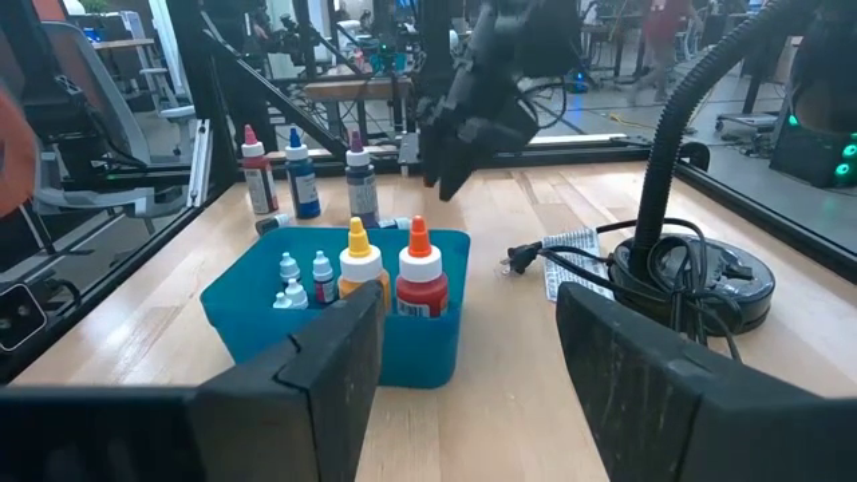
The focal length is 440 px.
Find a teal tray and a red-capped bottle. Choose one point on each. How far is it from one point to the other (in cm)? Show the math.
Teal tray: pixel (251, 326), depth ≈ 28.3 cm
Red-capped bottle: pixel (421, 281), depth ≈ 27.0 cm
Offset across the image ≈ 11.5 cm
Depth offset = 28.3 - 27.0 = 1.3 cm
Straight-line distance = √(offset across the image² + depth offset²) = √(11.5² + 1.3²) = 11.6 cm
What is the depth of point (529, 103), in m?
0.459
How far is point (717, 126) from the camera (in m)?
3.678
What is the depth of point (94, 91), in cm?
116.6
